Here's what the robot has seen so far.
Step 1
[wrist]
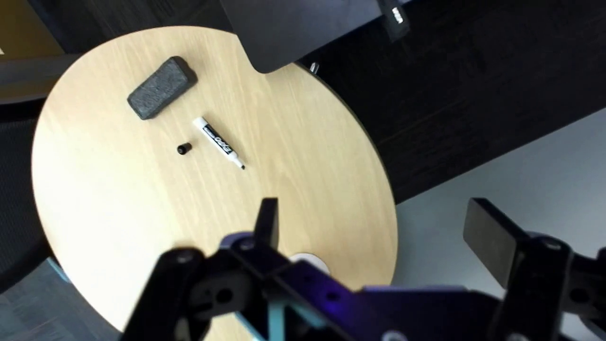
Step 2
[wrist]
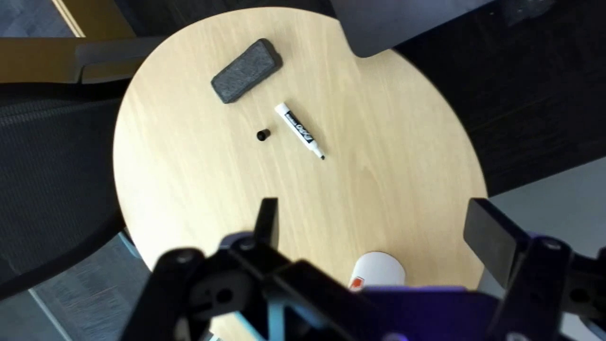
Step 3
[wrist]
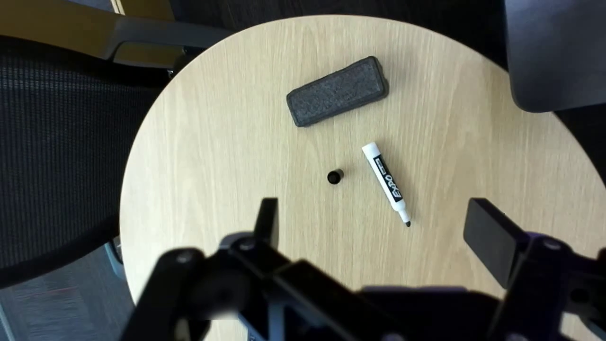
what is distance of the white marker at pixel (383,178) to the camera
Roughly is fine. I'd estimate 18 inches.
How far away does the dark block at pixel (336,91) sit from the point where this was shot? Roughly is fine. It's roughly 17 inches from the lens.
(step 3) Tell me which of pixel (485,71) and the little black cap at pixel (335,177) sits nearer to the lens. Pixel (485,71), I think.
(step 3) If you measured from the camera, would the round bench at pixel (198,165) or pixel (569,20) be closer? Pixel (569,20) is nearer the lens.
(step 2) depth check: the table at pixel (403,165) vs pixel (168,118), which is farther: I think pixel (168,118).
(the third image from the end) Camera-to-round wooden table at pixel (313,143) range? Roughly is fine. Maybe 23 inches.
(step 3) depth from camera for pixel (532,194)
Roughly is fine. That's 16 inches.
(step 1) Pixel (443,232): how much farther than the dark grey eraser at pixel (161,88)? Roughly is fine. That's about 13 inches.
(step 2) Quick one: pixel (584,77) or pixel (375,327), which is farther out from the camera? Pixel (584,77) is more distant.
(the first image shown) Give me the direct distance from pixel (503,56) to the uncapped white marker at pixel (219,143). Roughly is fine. 39 inches
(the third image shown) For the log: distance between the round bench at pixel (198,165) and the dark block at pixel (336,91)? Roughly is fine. About 11 inches.
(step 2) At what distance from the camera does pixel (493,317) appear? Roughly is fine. Roughly 3 inches from the viewpoint.
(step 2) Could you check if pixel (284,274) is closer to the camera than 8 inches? Yes
